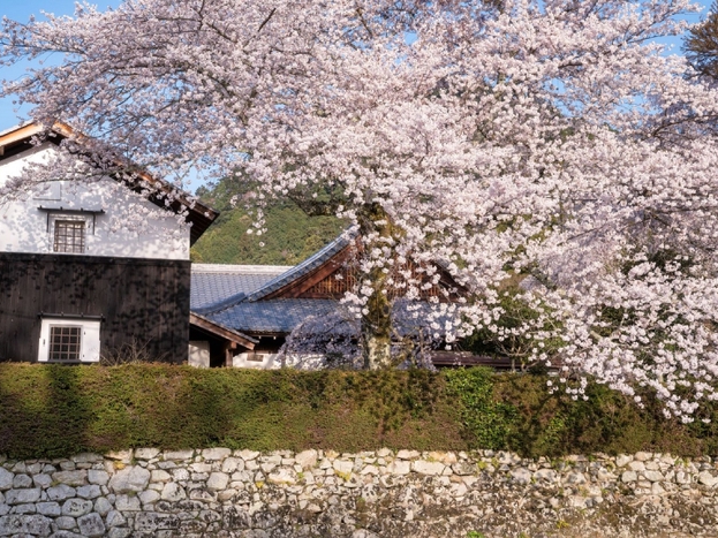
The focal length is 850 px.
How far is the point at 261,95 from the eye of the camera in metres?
14.1

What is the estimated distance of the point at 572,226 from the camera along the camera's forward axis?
13746 millimetres

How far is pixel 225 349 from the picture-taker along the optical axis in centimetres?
2040

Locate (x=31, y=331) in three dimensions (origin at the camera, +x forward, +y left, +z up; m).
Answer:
(16.60, 6.44, -1.22)

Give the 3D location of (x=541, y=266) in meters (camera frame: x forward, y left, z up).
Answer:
(14.34, -3.09, 0.04)

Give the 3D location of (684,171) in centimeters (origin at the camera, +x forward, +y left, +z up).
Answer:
(1373, -527, 159)

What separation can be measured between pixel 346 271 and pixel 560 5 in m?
10.1

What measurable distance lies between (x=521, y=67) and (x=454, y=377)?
5407mm

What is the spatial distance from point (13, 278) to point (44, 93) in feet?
12.6

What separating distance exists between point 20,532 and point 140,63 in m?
7.72

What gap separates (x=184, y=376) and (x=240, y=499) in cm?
207

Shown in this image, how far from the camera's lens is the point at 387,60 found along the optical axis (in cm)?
1454

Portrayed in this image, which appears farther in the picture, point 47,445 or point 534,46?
point 534,46

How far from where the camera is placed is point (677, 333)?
529 inches

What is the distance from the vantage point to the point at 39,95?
14.9 m

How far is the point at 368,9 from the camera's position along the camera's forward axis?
16.2 meters

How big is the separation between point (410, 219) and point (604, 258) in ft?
14.7

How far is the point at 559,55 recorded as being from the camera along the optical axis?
14958 millimetres

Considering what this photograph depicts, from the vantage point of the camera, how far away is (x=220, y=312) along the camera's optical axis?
74.2ft
